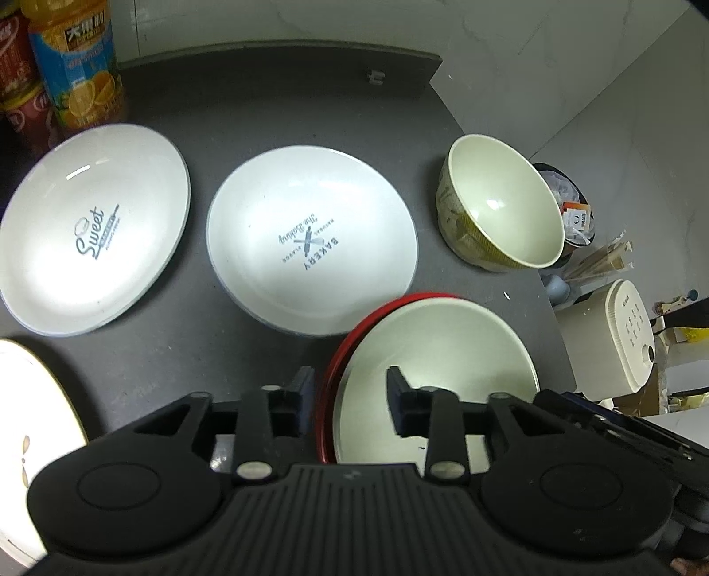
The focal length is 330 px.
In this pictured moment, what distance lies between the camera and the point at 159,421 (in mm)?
76

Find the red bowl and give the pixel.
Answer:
[330,377]

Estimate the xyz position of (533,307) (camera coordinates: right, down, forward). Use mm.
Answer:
(204, 13, 329)

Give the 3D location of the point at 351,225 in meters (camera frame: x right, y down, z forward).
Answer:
(0.000, -0.061, 0.280)

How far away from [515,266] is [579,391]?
38.8cm

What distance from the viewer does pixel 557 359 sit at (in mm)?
319

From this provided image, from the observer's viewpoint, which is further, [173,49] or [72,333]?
[173,49]

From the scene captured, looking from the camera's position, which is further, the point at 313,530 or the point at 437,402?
the point at 437,402

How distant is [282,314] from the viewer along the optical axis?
0.235 meters

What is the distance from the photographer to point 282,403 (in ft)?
0.329

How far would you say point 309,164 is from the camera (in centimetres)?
26.9

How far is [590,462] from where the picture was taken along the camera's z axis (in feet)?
0.168

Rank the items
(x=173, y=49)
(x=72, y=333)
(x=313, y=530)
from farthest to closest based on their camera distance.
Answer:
(x=173, y=49)
(x=72, y=333)
(x=313, y=530)

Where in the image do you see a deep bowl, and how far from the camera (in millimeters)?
(501,204), 324 millimeters

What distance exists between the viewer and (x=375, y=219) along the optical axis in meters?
0.279

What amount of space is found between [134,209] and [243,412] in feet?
0.772

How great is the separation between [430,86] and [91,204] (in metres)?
0.467

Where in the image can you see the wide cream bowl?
[443, 350]

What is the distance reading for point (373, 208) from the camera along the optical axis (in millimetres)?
279

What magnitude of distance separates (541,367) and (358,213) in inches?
9.89
